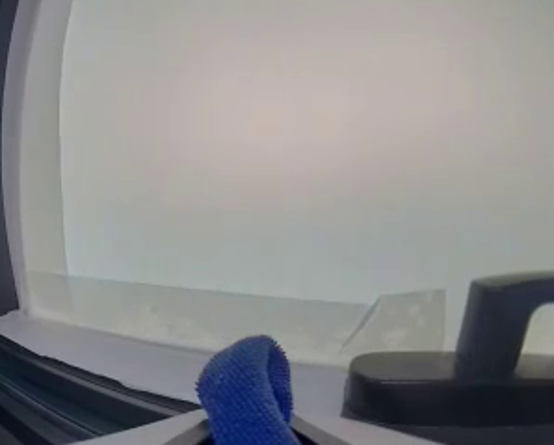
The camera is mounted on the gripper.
### Which lies at the greater depth: the handle at (488, 330) or the surface at (121, 321)?
surface at (121, 321)

### Tell me the distance from the camera to the frame rail at (28, 386). [cm] Number only.
13

### Give me the direct distance from the handle at (488, 330) to the surface at (67, 267). [cm] Number only.
29

### What is the distance between the frame rail at (28, 386) and the surface at (443, 205), measured point to point? [cm] Number only.
28

### distance from camera to the surface at (121, 429)? [cm] Number only.
11

### So how far away from us is the surface at (149, 40) in this picture? [cm] Number only.
18

### Which one is deeper in the image, the surface at (443, 205) or the surface at (67, 267)?
surface at (67, 267)

